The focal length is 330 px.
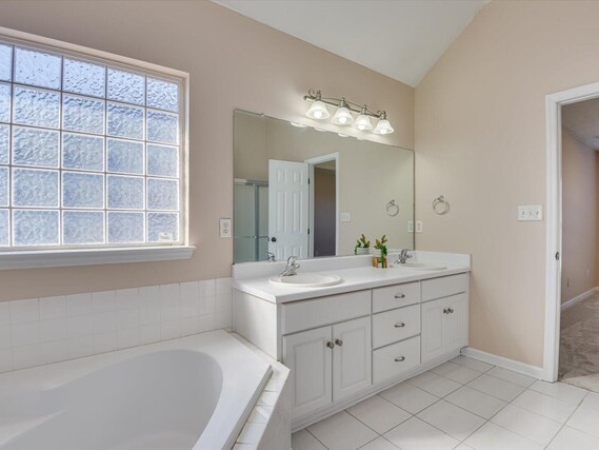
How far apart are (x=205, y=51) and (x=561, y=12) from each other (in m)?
2.41

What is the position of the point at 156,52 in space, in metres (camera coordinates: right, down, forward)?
(-0.79, -0.96, 1.84)

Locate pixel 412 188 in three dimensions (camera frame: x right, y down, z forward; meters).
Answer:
(1.10, -0.36, 3.18)

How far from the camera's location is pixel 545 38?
2.30 meters

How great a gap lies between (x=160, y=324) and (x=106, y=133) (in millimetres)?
1078

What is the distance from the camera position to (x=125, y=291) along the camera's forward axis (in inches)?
69.2

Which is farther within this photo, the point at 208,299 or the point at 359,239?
the point at 359,239

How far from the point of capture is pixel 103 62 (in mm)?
1751

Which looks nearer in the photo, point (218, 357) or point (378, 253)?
point (218, 357)

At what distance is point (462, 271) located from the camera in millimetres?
2650

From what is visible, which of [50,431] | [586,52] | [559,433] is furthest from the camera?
[586,52]

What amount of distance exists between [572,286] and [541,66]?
3.43 meters

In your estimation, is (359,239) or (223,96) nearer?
(223,96)

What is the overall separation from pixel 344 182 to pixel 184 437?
198 centimetres

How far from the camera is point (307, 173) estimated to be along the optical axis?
2.47 metres

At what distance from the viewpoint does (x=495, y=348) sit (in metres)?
2.58

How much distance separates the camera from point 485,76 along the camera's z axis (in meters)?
2.62

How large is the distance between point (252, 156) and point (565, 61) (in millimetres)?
2241

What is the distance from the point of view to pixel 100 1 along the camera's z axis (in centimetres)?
167

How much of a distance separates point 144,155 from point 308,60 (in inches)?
54.0

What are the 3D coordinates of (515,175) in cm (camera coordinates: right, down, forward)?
(163, -37, 245)

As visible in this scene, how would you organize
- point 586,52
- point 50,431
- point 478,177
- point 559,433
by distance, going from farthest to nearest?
1. point 478,177
2. point 586,52
3. point 559,433
4. point 50,431

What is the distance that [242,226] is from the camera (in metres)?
2.14
